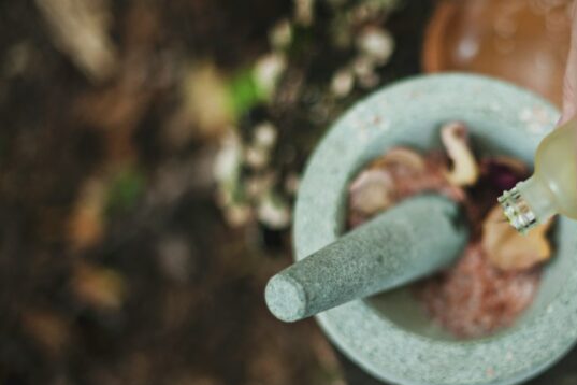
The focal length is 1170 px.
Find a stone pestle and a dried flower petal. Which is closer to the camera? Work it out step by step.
Stone pestle: at (371, 258), depth: about 48.7 cm
Dried flower petal: at (514, 243), depth: about 54.8 cm
Compare the depths: 48.7 < 54.8
Closer to the camera: stone pestle
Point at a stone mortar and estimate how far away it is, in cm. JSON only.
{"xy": [397, 312], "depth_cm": 55.5}
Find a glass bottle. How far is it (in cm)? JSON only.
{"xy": [560, 181], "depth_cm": 45.3}
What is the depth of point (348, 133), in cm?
54.9
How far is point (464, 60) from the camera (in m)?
0.644
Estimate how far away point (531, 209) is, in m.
0.462
